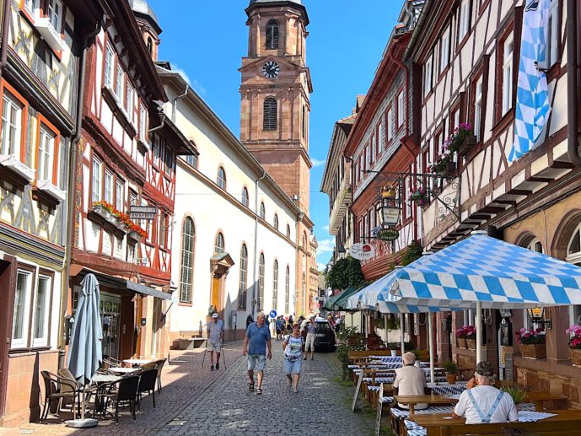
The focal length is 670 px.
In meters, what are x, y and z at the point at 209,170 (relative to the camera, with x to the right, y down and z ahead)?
(-4.14, -2.41, 34.39)

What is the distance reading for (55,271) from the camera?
1211 cm

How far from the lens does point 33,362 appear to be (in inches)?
430

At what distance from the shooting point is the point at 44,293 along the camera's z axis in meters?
11.7

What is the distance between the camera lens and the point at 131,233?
17.3 m

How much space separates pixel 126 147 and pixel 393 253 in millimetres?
8489

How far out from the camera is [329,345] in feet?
96.7

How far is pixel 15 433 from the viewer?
30.6 feet

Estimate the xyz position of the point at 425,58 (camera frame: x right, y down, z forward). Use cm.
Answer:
(354, -417, 1738)

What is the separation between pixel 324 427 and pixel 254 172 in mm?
36050

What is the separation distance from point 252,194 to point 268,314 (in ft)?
29.0

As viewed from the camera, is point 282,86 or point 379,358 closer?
point 379,358

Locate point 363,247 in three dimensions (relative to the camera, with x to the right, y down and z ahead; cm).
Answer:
(250, 102, 2274)

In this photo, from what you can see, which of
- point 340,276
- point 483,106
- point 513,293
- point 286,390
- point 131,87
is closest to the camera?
point 513,293

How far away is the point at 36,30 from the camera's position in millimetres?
10844

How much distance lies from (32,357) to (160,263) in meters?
11.9

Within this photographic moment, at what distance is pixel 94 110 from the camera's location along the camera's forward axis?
14.1 meters

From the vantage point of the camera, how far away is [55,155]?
39.4 feet

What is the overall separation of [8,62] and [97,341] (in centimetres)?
448

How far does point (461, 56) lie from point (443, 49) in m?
2.13

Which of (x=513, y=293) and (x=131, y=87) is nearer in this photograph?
(x=513, y=293)

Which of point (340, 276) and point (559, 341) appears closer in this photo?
point (559, 341)

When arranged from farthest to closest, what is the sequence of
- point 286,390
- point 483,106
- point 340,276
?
point 340,276 → point 286,390 → point 483,106
